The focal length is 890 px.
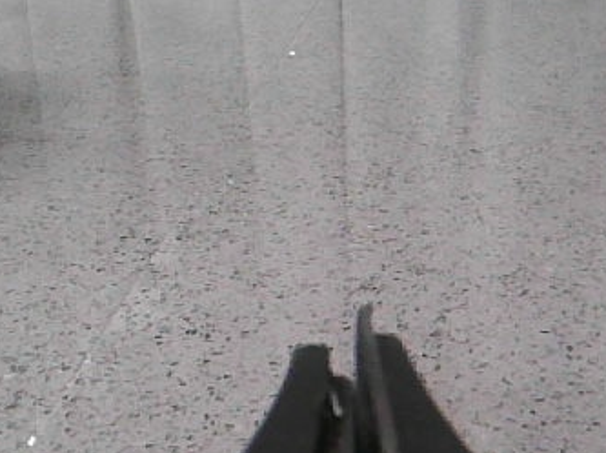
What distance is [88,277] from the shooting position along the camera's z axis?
13.25 inches

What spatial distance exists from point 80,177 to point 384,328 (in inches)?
7.30

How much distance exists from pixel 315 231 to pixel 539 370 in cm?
11.7

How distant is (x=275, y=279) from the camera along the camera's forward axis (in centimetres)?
33.0

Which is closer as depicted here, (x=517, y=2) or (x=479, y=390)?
(x=479, y=390)

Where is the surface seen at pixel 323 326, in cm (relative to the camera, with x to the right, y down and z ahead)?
(0.7, 3.3, 30.1)

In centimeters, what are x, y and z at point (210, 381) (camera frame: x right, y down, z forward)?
(-2.8, 4.7, 27.8)

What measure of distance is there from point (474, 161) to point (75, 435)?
233 mm

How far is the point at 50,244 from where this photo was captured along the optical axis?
361mm

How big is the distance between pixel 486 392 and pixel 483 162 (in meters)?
0.171

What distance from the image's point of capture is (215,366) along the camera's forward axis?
0.284 meters

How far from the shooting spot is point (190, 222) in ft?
1.223

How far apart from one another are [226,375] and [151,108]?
0.254m

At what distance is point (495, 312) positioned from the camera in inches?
11.98

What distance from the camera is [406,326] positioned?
0.981 feet

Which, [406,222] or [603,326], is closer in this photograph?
[603,326]

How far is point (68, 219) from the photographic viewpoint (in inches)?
14.97

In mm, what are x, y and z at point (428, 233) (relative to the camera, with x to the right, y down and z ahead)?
(50, 3, 357)

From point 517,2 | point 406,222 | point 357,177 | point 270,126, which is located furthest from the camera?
point 517,2

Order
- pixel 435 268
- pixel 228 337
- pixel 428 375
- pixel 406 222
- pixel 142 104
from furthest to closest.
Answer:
1. pixel 142 104
2. pixel 406 222
3. pixel 435 268
4. pixel 228 337
5. pixel 428 375

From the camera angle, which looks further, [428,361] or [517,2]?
[517,2]

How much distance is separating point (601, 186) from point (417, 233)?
0.094 m

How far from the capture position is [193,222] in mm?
373
